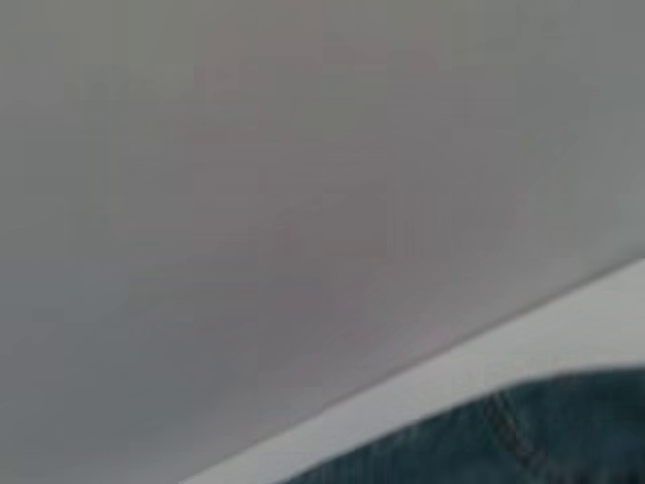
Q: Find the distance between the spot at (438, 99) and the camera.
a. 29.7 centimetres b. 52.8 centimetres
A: a.
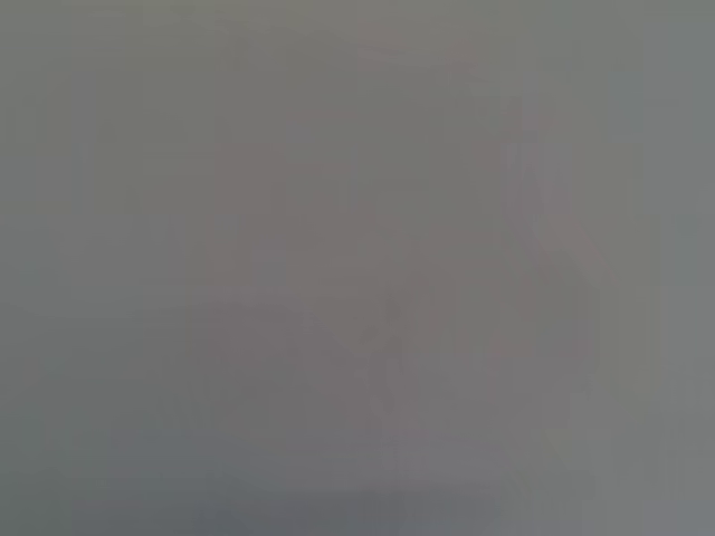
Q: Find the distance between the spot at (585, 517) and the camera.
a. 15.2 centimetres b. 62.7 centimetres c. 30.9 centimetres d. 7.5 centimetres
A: c.
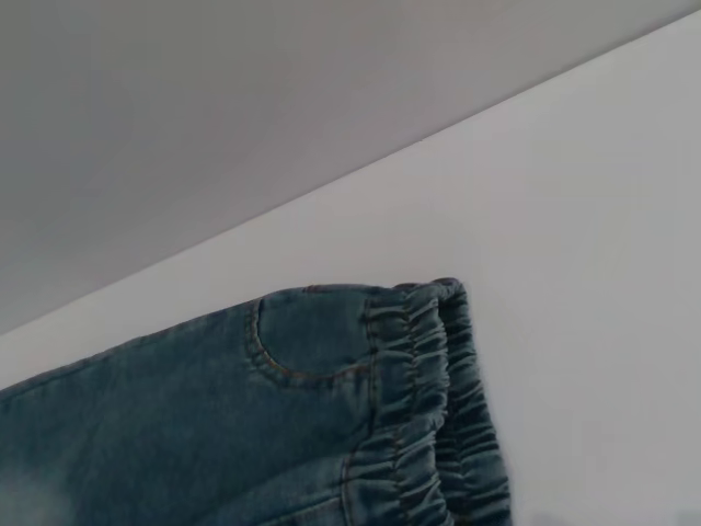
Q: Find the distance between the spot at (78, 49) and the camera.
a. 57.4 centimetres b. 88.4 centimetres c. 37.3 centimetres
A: c.
